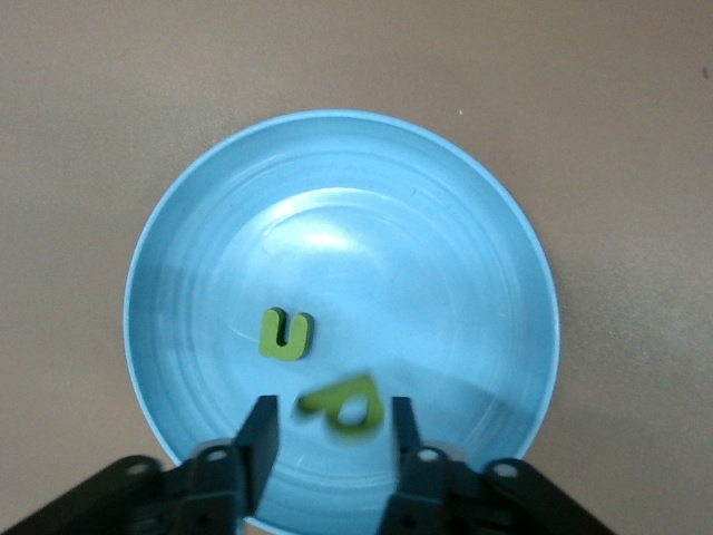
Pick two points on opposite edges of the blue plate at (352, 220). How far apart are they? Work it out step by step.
Actual size ≈ 19.6 cm
Opposite edges: (146, 414), (525, 218)
Size in the image = √((525 − 146)² + (414 − 218)²) = 427 px
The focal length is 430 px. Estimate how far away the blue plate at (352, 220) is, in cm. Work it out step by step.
Depth = focal length × actual size / size in the image = 430 × 19.6 / 427 = 19.7 cm
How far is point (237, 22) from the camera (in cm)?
21.4
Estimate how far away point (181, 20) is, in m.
0.218
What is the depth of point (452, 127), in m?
0.206
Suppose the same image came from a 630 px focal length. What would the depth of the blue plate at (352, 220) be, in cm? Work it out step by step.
Depth = focal length × actual size / size in the image = 630 × 19.6 / 427 = 28.9 cm
